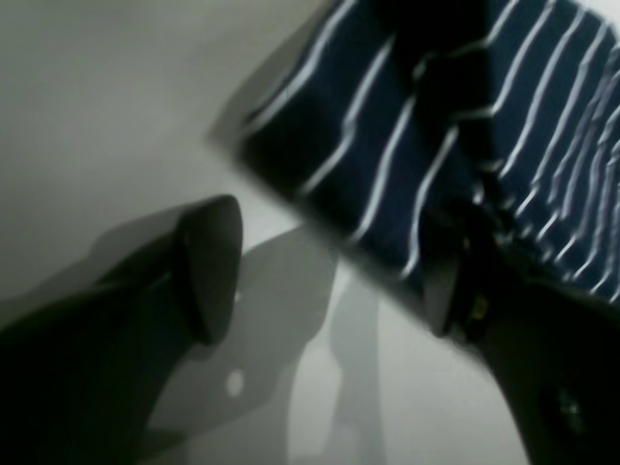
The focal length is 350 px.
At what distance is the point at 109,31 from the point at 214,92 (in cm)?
3.0

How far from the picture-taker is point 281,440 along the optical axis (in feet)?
0.36

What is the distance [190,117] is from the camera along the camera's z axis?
0.11 metres

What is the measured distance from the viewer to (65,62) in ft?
0.31

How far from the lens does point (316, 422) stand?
0.379ft

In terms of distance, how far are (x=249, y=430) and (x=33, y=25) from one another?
123 millimetres

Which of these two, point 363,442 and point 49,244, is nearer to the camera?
point 49,244

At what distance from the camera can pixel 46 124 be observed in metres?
0.09

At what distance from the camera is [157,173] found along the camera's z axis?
0.10 meters

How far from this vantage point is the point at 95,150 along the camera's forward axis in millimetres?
95

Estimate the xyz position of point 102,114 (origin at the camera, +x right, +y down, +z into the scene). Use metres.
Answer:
(-0.055, -0.031, 0.097)

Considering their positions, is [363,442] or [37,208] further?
[363,442]

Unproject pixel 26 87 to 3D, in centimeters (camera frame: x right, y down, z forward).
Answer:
(-6.9, -3.6, 9.0)

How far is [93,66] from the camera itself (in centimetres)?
9.8

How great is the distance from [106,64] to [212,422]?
0.10 meters

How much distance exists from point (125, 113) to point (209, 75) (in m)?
0.03
